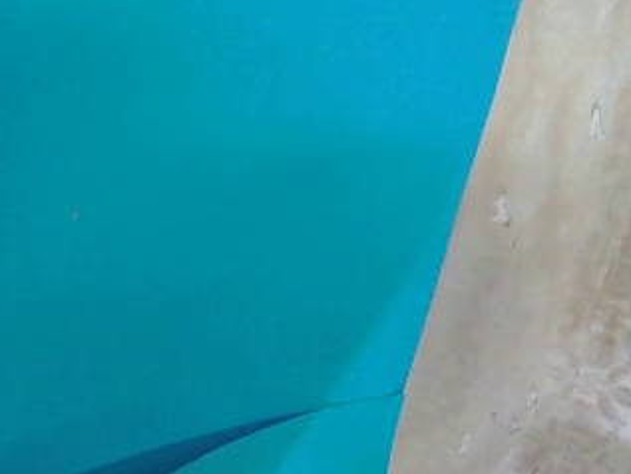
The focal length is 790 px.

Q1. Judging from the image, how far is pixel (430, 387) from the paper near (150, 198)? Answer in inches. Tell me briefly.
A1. Straight-line distance, pixel (430, 387) to the paper near (150, 198): 3.6 inches.

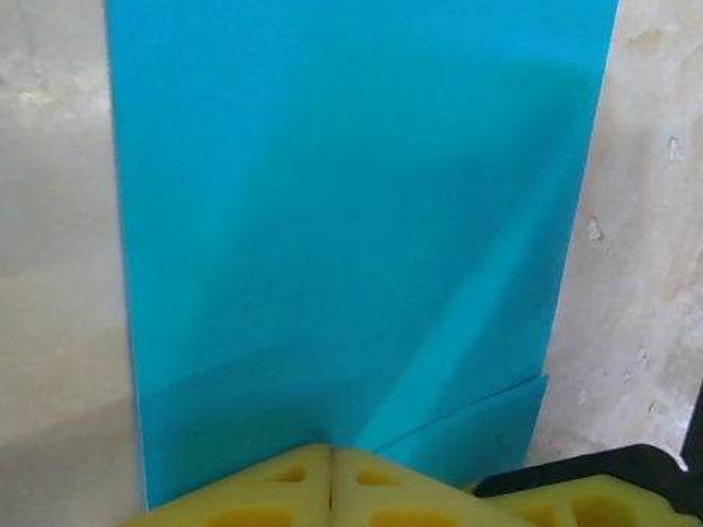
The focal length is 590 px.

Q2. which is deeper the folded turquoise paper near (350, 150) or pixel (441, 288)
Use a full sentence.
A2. Checking the folded turquoise paper near (350, 150) against pixel (441, 288), the farther from the camera turns out to be pixel (441, 288).

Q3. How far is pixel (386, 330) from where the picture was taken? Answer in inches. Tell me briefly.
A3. Pixel (386, 330) has a depth from the camera of 3.8 inches.

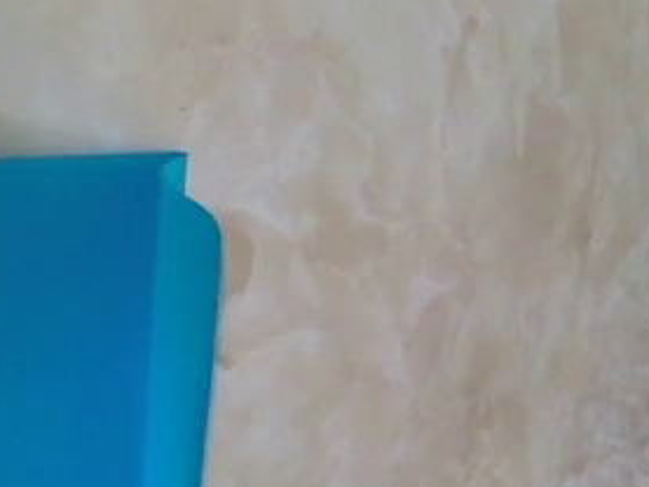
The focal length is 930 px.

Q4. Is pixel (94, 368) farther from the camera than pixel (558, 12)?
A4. No.

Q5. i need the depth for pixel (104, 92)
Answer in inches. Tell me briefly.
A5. From the lens, pixel (104, 92) is about 5.4 inches away.

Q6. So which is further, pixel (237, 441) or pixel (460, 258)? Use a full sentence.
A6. In terms of distance to the camera, between pixel (237, 441) and pixel (460, 258) the larger belongs to pixel (460, 258).

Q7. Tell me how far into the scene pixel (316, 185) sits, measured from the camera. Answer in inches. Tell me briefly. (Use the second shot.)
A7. The photo places pixel (316, 185) at a depth of 3.1 inches.

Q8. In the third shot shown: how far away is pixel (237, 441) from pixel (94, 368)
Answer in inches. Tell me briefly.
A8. Straight-line distance, pixel (94, 368) to pixel (237, 441): 2.2 inches.

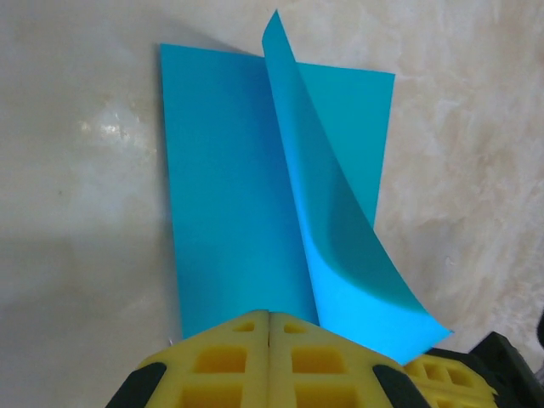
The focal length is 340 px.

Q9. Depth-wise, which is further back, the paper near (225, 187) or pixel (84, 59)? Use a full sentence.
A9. Of the two, the paper near (225, 187) and pixel (84, 59), the farther is the paper near (225, 187).

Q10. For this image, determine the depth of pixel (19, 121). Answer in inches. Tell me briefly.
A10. The distance from the camera to pixel (19, 121) is 2.9 inches.

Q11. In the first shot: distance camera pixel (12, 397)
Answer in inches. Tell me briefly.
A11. The distance from the camera to pixel (12, 397) is 2.4 inches.

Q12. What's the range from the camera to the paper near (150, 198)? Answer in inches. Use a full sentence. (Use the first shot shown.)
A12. Looking through the camera, the paper near (150, 198) is about 2.8 inches away.

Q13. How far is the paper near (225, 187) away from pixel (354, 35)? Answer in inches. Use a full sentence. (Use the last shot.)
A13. The real-world distance between the paper near (225, 187) and pixel (354, 35) is approximately 3.0 inches.

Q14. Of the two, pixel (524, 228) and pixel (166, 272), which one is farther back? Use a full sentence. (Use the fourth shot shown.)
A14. Depth comparison of pixel (524, 228) and pixel (166, 272): the farther is pixel (524, 228).

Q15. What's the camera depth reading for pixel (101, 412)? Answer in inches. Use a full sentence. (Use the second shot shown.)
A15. The estimated depth of pixel (101, 412) from the camera is 2.5 inches.

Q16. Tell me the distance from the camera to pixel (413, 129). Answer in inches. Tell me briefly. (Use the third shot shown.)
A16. The camera is separated from pixel (413, 129) by 8.8 inches.

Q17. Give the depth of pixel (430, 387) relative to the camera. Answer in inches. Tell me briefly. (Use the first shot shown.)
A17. The depth at pixel (430, 387) is 5.9 inches.

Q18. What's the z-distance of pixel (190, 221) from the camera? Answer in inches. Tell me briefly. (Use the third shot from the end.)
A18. The depth of pixel (190, 221) is 2.6 inches.

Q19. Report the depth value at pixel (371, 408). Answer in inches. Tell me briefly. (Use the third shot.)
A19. The depth of pixel (371, 408) is 9.2 inches.

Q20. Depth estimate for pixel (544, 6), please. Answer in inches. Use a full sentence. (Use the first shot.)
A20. As far as I can tell, pixel (544, 6) is 5.8 inches from the camera.

